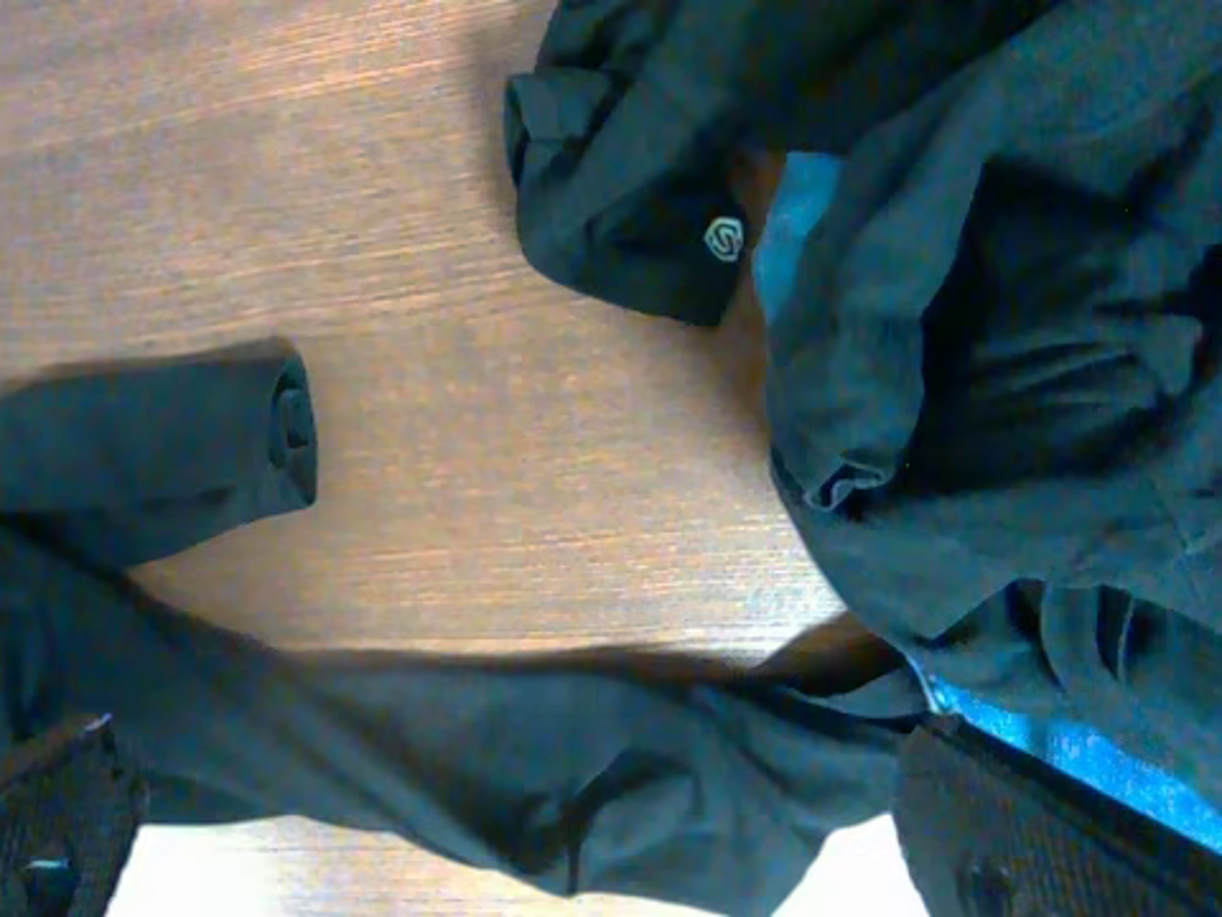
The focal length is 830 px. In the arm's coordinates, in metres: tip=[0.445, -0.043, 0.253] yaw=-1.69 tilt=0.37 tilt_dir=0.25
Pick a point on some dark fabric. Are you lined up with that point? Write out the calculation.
Dark fabric: pixel (1057, 327)
Where the gripper would land: (604, 489)
Error right in the picture ≈ 0.120 m
Error up in the picture ≈ 0.059 m
Picture right, in the arm's axes = (cos(yaw), sin(yaw)) = (cos(-1.69), sin(-1.69)) = (-0.119, -0.993)
Picture up, in the arm's axes = (-sin(yaw), cos(yaw)) = (0.993, -0.119)
Move = error right * picture right + error up * picture up = 0.120 * (-0.119, -0.993) + 0.059 * (0.993, -0.119) = (0.044, -0.126) m
New position = tip + move = (0.445, -0.043) + (0.044, -0.126) = (0.489, -0.169) m
Distance to move = sqrt(0.044^2 + (-0.126)^2) = 0.133 m
Lined up (within 0.02 m)? 0.133 >= 0.02, so no
